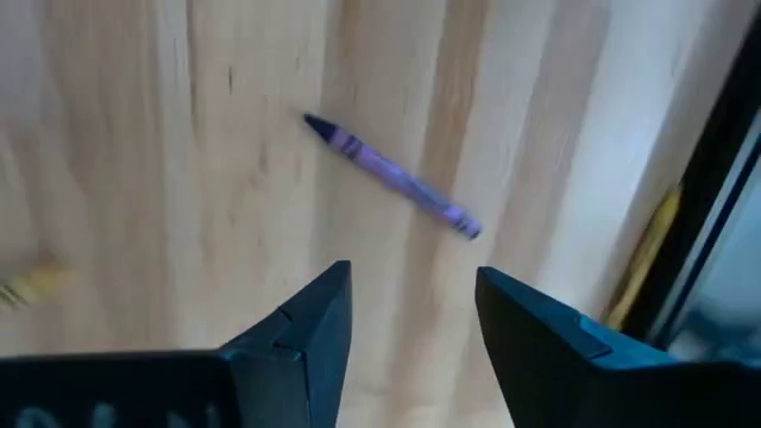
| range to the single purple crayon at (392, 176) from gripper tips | 2.7 inches |
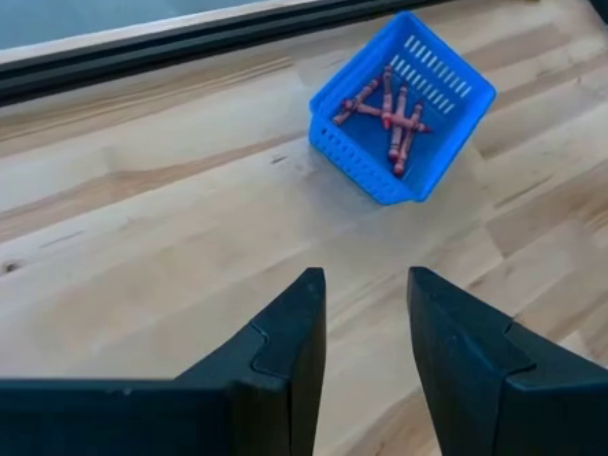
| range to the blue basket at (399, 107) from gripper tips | 13.3 inches |
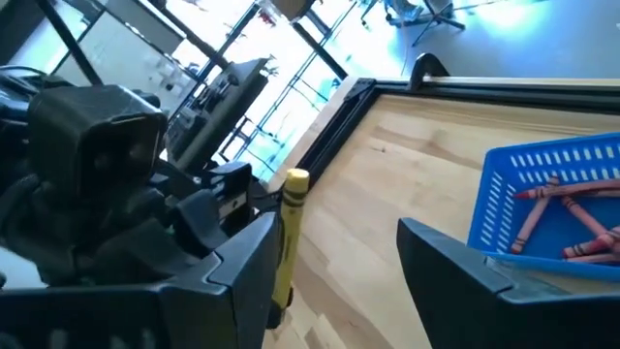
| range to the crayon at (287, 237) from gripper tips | 1.0 inches |
